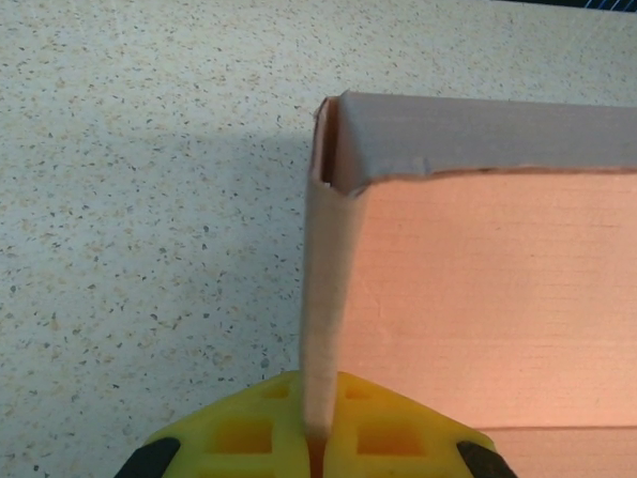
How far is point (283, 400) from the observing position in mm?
75

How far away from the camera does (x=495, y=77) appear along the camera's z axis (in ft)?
1.207

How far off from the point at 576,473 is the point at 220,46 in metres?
0.334

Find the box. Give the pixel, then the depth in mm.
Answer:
(494, 308), 107 mm

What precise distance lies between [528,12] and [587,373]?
447mm

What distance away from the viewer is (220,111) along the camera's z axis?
0.287m

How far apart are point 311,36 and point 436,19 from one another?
135 millimetres

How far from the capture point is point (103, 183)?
0.241 metres

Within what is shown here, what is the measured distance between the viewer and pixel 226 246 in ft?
0.773

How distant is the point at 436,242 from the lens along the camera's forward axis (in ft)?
0.317

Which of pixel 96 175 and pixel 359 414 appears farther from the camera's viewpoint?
pixel 96 175

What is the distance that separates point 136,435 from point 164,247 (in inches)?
3.75

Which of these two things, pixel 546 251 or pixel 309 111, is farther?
pixel 309 111

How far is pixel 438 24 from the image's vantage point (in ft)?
1.299

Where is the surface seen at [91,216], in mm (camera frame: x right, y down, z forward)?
(-127, -13, 229)

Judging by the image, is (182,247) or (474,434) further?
(182,247)

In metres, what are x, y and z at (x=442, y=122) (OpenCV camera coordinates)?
(0.020, -0.019, 0.067)

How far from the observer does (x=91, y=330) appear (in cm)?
19.9
